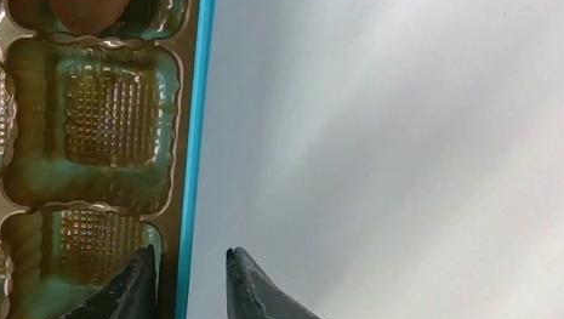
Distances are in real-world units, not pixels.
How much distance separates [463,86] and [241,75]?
3.00 inches

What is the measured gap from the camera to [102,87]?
15.8 cm

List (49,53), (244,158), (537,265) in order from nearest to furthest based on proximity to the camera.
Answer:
(49,53) < (244,158) < (537,265)

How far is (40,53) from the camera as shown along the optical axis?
143 millimetres

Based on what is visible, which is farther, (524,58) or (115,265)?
(524,58)

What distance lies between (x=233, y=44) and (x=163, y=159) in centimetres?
4.5

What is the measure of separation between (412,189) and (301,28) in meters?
0.069

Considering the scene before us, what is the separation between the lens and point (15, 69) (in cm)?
13.9

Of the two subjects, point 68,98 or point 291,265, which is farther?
point 291,265

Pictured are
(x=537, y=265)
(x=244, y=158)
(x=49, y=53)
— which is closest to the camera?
(x=49, y=53)

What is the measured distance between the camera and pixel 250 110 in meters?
0.179

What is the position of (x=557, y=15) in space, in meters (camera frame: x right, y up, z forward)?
(0.090, 0.048, 0.196)

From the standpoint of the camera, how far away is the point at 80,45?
14.9 cm

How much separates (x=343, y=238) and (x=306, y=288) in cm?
2.3

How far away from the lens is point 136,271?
115mm

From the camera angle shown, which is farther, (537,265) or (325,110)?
(537,265)

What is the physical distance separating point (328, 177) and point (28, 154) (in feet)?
0.328

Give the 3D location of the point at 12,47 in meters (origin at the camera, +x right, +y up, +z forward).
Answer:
(-0.074, 0.031, 0.137)

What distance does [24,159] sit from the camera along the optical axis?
148mm

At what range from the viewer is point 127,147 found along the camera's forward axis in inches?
6.47

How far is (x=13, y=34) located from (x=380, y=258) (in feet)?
0.467

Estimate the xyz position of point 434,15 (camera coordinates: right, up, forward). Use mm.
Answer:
(49, 47, 187)

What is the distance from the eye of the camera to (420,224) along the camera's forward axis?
19.7 cm
